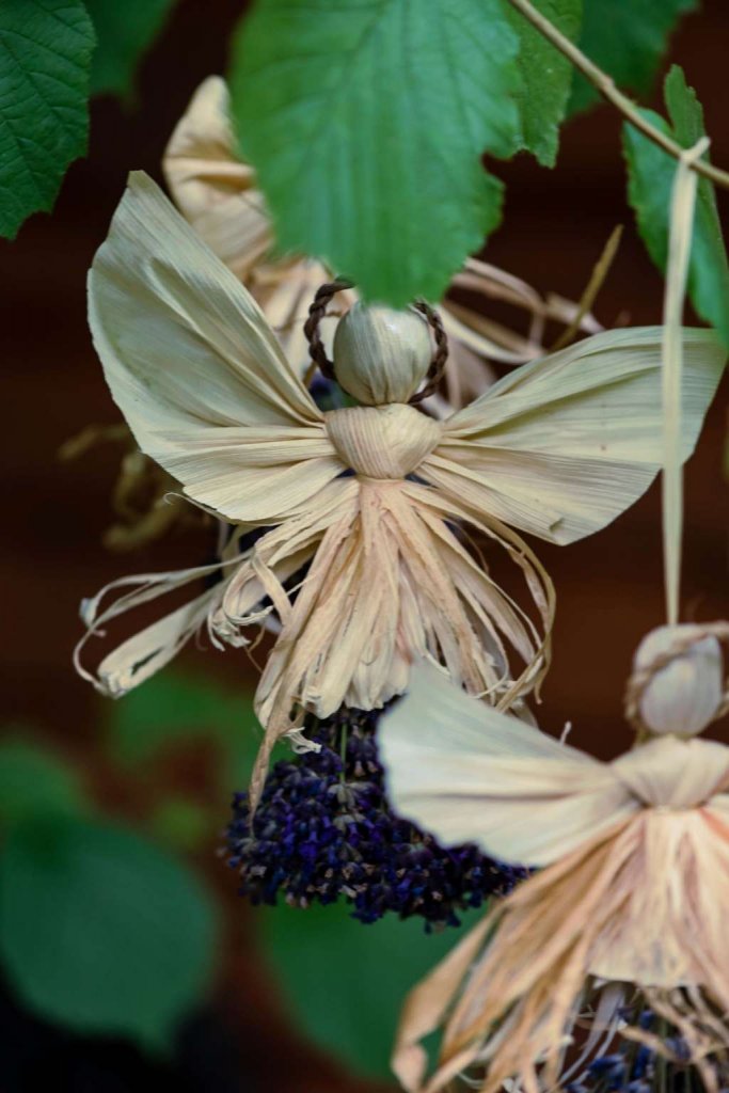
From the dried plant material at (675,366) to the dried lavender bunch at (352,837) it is 0.133 metres.
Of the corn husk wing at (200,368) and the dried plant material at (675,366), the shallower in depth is the dried plant material.
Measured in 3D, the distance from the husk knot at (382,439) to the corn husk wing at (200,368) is 0.046 metres.
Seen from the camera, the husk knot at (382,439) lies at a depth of 0.514 metres.
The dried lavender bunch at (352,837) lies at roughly 0.503 metres from the camera.
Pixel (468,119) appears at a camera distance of 0.452 metres.
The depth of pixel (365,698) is 0.506 metres.
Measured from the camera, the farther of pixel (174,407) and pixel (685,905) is pixel (174,407).
